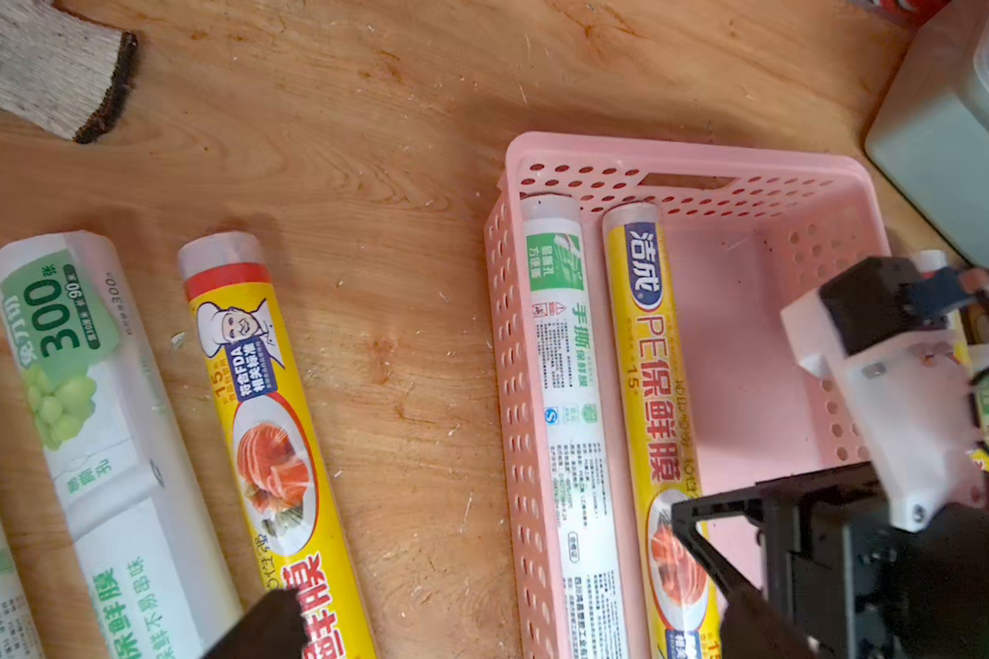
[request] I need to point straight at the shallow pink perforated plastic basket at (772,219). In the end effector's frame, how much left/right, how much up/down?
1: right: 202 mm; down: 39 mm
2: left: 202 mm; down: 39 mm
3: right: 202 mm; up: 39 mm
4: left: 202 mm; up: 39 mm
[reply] 1: right: 202 mm; down: 39 mm
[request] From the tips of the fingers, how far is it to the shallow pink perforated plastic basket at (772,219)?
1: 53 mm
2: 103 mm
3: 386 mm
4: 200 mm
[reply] 3: 386 mm
